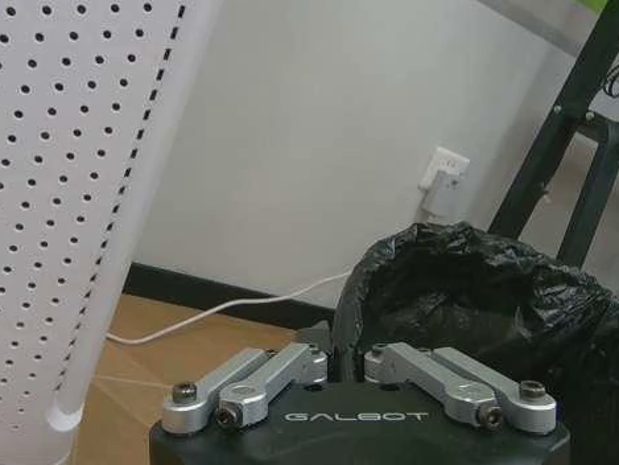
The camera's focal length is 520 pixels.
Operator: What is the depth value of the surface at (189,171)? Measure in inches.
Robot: The surface at (189,171) sits about 33.8 in away.
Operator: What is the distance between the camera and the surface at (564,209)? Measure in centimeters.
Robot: Close to 113.0 cm.
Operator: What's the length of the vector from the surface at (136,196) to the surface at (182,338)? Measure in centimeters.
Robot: Best guess: 53.3 cm.
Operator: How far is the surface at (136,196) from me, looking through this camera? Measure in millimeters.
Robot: I'd estimate 365 mm.
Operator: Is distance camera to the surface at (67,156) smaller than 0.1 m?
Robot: No
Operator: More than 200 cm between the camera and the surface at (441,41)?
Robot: No
